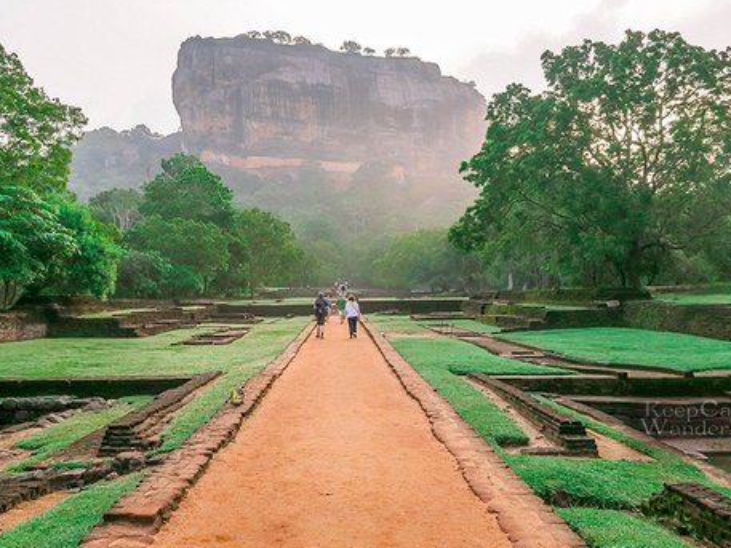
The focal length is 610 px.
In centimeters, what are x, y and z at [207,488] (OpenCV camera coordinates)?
(-128, 173, 496)

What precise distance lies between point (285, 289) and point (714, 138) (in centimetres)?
4586

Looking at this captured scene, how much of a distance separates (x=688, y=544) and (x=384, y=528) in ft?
7.03

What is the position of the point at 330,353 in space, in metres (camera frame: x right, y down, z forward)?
(-0.80, 1.78, 13.67)

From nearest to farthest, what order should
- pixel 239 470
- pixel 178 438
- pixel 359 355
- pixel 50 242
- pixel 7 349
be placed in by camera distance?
pixel 239 470 → pixel 178 438 → pixel 359 355 → pixel 7 349 → pixel 50 242

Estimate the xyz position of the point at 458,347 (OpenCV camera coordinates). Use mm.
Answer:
(2312, 1831, 15432)

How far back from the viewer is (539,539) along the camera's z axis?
3.94 metres

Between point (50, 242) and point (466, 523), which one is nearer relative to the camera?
point (466, 523)

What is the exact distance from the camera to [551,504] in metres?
4.96

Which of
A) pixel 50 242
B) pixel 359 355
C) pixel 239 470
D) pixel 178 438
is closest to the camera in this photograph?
pixel 239 470

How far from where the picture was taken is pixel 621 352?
593 inches

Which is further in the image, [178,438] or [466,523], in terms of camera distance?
[178,438]

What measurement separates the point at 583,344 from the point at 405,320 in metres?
11.6

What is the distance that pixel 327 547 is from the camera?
383 cm

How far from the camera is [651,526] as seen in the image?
4577 millimetres

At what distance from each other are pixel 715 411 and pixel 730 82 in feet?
61.9

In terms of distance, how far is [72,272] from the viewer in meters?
21.4

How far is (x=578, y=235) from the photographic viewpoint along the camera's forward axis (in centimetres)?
2573

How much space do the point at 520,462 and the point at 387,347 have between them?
8.47 m

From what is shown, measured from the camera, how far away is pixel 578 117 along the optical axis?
25.2m

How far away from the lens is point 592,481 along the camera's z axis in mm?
5372

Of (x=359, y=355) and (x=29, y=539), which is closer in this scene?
(x=29, y=539)

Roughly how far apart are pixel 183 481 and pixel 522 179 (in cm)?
2366
